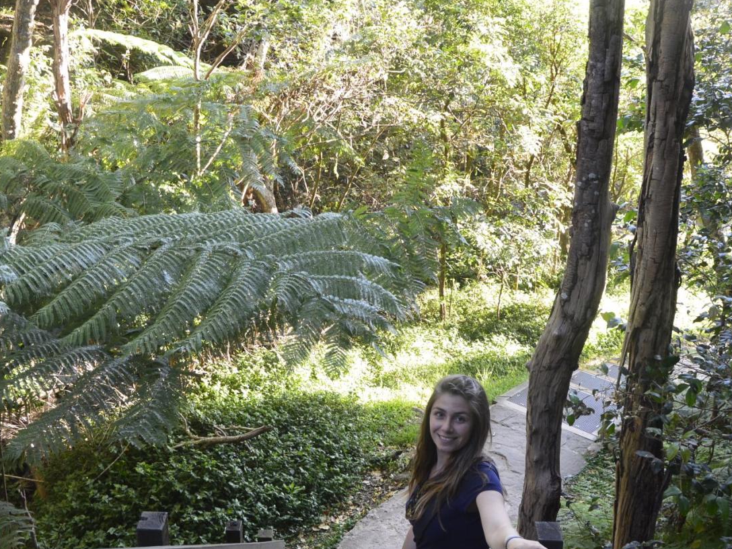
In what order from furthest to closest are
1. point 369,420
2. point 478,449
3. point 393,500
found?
point 369,420 > point 393,500 > point 478,449

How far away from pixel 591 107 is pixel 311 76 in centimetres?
872

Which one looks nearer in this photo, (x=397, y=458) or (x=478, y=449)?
(x=478, y=449)

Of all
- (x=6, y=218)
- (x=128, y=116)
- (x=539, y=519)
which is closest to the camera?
(x=539, y=519)

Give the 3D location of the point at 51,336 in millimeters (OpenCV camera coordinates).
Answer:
(-1276, 252, 3350)

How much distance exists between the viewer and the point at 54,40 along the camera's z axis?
8.66m

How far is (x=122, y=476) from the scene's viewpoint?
7.86m

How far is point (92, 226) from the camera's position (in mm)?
3848

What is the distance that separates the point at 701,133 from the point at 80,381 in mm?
7311

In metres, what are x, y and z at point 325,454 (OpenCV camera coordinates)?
(-0.46, 2.05, 9.49)

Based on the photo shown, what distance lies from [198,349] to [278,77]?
854 centimetres

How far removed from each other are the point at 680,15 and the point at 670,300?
1.31m

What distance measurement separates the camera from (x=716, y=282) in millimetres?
5882

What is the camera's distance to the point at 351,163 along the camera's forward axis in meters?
14.1

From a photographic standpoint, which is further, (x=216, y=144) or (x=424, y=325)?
(x=424, y=325)

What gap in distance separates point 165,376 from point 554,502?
193 cm

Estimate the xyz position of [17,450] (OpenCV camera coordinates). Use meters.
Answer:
(-1.31, 0.66, 3.10)

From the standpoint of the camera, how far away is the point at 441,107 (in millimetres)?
14048

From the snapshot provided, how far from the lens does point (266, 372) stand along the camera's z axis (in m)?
10.9

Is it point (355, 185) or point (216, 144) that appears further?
point (355, 185)

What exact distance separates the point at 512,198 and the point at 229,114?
978cm

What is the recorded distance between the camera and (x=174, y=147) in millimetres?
5532

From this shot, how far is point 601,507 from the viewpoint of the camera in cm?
732
